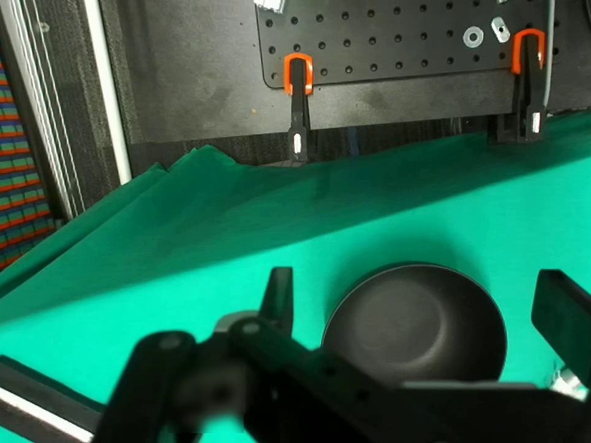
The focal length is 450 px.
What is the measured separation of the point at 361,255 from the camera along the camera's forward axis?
44.7 cm

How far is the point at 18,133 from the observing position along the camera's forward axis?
1.175m

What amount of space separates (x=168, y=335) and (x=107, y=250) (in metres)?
0.602

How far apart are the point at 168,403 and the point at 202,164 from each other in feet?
3.677

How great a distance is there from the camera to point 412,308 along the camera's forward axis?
0.452 metres

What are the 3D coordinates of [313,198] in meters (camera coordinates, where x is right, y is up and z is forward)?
(0.025, 0.032, 0.620)

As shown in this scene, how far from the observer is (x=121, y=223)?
32.07 inches

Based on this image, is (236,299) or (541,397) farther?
(236,299)

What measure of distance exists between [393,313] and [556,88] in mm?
292

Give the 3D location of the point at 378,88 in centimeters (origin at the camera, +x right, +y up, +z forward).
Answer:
(8.7, 13.9, 46.8)

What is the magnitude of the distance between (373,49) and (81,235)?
61.5cm

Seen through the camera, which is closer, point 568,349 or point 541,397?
point 541,397

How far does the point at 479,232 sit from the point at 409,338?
0.129 m

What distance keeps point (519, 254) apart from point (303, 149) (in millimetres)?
241

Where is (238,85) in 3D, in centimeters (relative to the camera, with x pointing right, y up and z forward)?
(-6.0, 14.4, 48.7)

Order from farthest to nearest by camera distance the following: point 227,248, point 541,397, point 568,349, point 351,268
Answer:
point 227,248 → point 351,268 → point 568,349 → point 541,397

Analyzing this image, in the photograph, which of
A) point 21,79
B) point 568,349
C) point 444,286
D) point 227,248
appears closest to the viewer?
point 568,349

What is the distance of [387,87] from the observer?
467mm

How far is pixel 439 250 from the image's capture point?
44.2cm

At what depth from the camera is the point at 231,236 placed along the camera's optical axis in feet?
1.790

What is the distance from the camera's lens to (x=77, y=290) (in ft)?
1.701

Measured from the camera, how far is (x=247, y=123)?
1.629 feet
